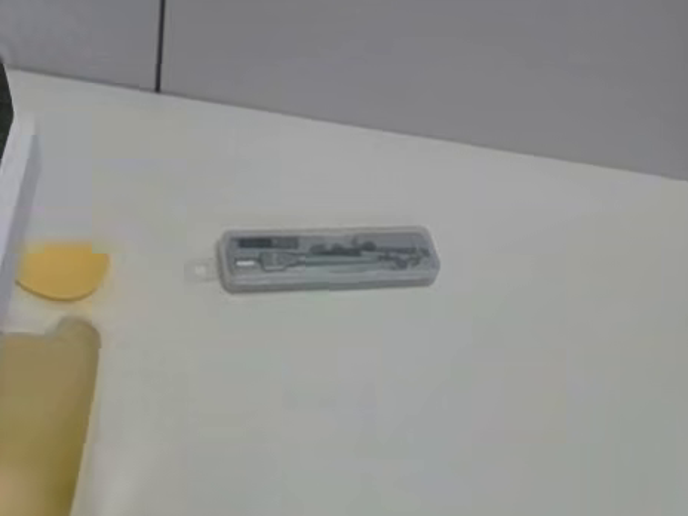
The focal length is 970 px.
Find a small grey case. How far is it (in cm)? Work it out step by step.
Location: (329, 258)
Opposite edges: (215, 261), (438, 257)
Span in the image = sqrt((438 - 215)**2 + (261 - 257)**2) = 223 px
Physical span ~ 13.3 cm
Distance = focal length * physical span / span in the image = 970 * 13.3 / 223 = 57.9 cm
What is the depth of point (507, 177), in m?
0.661
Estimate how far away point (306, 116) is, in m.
0.673
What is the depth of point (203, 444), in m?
0.481
